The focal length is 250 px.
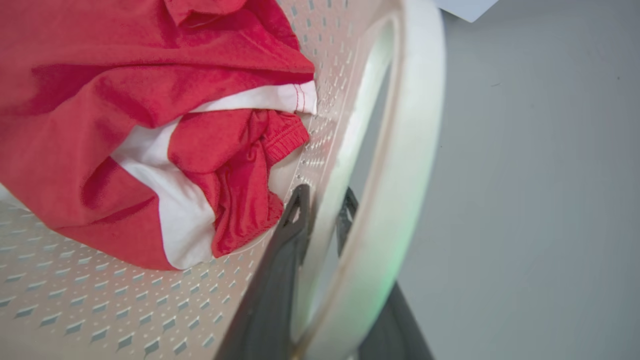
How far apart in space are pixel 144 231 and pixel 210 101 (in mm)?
99

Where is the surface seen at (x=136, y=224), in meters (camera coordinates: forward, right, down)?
(0.161, -0.120, 0.031)

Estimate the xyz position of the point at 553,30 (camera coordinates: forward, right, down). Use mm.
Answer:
(500, 514, -319)

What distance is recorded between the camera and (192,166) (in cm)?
16.8

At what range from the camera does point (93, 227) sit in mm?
155

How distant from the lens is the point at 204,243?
0.18 meters

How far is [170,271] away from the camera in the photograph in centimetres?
17.4

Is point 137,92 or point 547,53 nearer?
point 137,92

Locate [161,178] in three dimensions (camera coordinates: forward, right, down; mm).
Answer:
(159, -102, 0)

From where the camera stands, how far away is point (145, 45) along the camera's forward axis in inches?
5.89

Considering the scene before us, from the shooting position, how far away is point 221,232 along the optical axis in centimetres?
18.7

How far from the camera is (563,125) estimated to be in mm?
496

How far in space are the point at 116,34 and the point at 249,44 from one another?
7.9cm

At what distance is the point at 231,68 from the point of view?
6.78 inches

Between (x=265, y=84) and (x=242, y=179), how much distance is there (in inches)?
2.94

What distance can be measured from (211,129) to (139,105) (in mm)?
43

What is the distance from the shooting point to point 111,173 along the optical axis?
0.15 metres

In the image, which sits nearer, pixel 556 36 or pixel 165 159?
pixel 165 159

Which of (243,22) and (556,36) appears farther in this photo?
(556,36)

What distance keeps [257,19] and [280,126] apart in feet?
0.26
